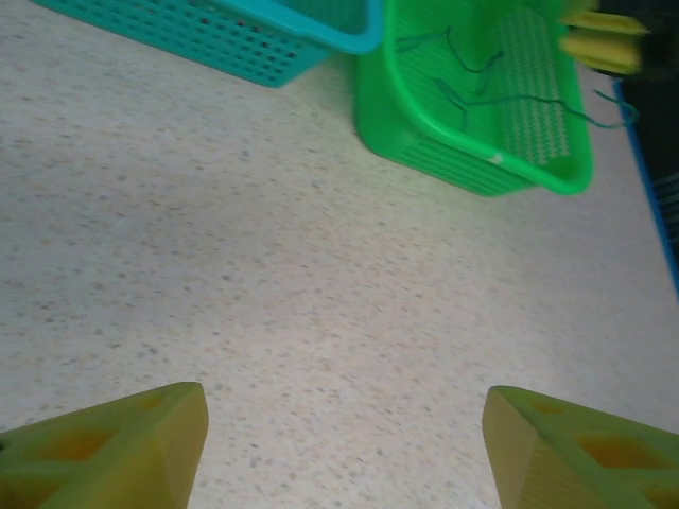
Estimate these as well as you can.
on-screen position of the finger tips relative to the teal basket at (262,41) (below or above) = below
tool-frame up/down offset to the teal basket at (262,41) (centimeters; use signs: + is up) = 7
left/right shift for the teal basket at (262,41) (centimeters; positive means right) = -6
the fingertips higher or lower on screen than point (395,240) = lower
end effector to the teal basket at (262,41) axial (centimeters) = 26
